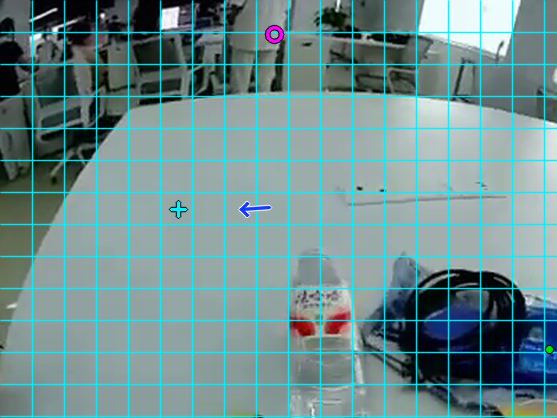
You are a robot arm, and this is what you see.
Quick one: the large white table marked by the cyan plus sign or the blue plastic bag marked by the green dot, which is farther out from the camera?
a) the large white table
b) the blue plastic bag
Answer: a)
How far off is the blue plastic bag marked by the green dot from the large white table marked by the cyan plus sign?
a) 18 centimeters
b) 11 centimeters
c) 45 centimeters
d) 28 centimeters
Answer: c)
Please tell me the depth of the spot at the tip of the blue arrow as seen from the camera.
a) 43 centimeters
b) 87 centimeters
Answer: a)
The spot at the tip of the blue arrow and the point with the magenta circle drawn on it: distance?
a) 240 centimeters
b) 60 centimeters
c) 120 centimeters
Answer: a)
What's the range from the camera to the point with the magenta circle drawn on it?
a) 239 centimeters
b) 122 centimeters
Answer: a)
